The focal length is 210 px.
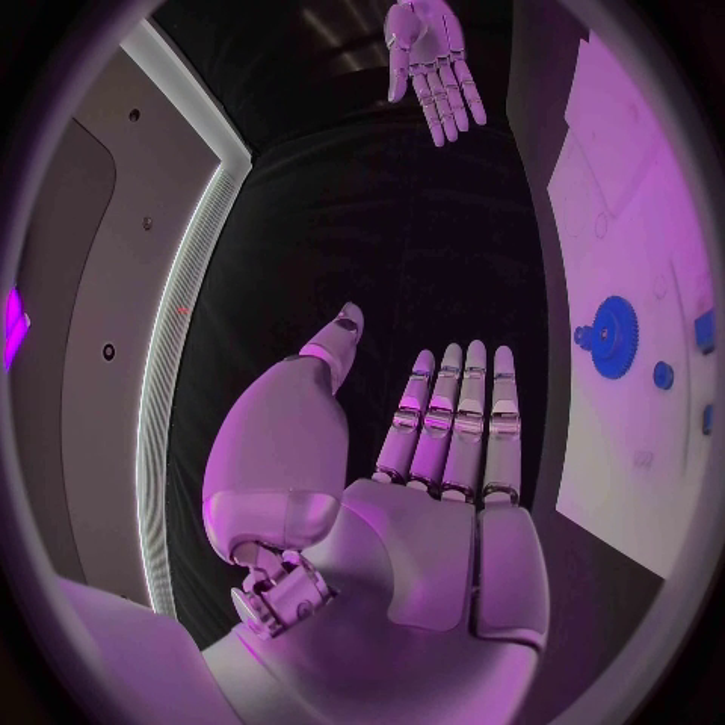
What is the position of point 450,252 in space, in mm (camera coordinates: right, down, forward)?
(306, -319, 670)

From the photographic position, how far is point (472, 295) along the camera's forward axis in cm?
58.9

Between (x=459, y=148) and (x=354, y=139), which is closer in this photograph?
(x=459, y=148)

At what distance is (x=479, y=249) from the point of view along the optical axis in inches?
25.34

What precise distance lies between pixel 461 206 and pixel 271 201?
1.025 metres

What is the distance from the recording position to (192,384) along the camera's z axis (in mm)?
934

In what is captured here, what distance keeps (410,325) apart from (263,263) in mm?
773

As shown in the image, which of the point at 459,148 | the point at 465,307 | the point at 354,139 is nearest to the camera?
the point at 465,307

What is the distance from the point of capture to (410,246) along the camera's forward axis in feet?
2.347

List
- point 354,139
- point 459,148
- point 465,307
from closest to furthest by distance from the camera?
1. point 465,307
2. point 459,148
3. point 354,139

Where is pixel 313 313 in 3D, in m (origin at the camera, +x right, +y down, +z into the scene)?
(-0.204, -0.157, 0.783)

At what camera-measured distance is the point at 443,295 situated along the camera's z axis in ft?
2.086

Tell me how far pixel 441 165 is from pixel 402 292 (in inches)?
22.83

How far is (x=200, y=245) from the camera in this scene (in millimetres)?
992

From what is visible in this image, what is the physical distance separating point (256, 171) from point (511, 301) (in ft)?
5.596

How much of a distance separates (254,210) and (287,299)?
2.226 feet

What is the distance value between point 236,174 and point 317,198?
899 mm

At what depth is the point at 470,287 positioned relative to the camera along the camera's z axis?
0.603 m

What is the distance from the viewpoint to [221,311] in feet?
3.120

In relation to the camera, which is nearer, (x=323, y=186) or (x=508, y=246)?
(x=508, y=246)

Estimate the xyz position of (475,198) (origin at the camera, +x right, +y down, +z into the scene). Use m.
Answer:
(0.451, -0.546, 0.682)

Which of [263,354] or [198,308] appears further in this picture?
[198,308]

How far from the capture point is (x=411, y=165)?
781 millimetres
